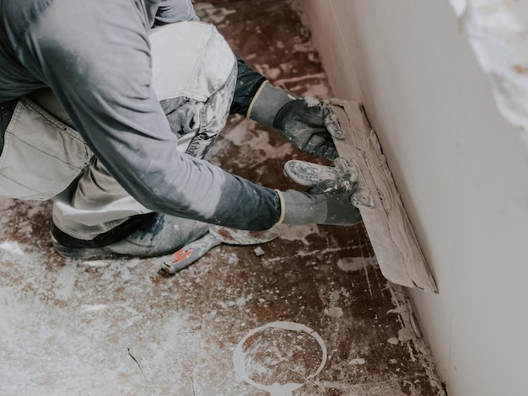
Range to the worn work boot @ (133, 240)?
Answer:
About 164.8 cm.
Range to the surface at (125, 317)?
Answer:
About 158.5 cm.
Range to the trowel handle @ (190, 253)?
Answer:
About 164.1 cm.
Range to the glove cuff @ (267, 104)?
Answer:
About 165.2 cm.
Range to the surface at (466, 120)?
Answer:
About 115.5 cm.
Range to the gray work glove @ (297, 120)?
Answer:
About 161.8 cm.
